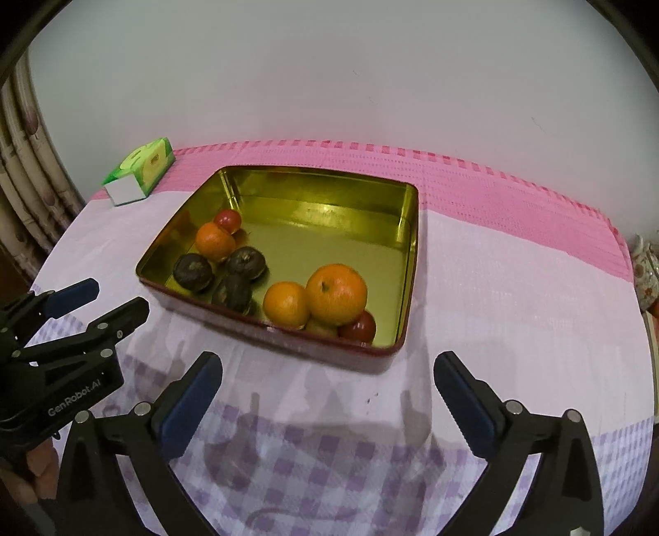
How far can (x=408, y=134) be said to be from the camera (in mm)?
349

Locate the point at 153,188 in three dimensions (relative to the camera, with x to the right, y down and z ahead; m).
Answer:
(-0.321, -0.167, 0.364)

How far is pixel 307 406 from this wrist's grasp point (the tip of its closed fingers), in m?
0.072

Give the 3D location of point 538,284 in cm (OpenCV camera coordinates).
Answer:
(24.2, 0.5, 21.7)

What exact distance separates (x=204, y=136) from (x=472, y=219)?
0.513 meters

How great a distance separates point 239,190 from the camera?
0.998ft

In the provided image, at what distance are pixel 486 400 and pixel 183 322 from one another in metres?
0.241

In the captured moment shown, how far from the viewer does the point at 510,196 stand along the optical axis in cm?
30.1

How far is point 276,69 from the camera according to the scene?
0.301 m

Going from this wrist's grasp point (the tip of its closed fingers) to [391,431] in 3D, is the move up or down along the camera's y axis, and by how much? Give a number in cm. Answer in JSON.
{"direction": "down", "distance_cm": 7.2}

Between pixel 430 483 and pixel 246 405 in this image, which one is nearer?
pixel 430 483

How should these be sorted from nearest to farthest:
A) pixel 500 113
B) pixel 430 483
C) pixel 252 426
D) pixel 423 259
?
pixel 430 483
pixel 252 426
pixel 423 259
pixel 500 113

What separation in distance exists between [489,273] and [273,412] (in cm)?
24.3

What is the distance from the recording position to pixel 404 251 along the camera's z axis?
248 mm

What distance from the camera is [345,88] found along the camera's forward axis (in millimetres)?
313

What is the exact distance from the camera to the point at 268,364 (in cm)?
19.0

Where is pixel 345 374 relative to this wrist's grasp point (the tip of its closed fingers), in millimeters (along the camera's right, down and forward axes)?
(12, 36, 54)

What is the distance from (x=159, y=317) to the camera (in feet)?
0.710

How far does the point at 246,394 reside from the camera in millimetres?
176

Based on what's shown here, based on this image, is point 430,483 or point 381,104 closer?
point 430,483

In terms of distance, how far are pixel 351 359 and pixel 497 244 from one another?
0.741 ft

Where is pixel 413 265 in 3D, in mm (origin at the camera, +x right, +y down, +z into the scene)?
(62, -10, 177)

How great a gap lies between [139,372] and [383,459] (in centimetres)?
22.6

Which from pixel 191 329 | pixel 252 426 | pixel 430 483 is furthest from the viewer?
pixel 191 329

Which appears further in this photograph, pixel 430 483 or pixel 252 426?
pixel 252 426

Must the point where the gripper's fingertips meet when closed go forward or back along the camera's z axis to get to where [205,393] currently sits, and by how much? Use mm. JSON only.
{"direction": "back", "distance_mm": 44}

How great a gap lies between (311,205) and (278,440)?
0.808ft
